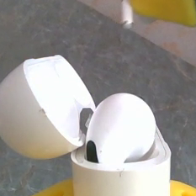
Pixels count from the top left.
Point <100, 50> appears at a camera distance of 61 cm.
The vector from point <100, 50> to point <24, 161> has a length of 29 cm.
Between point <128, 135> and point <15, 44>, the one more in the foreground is point <128, 135>.
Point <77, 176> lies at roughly 7 cm from the camera.
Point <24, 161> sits 38 cm from the camera.
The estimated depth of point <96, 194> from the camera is 6 cm.
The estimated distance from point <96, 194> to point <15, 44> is 50 cm.
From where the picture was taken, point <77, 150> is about 7 cm away.
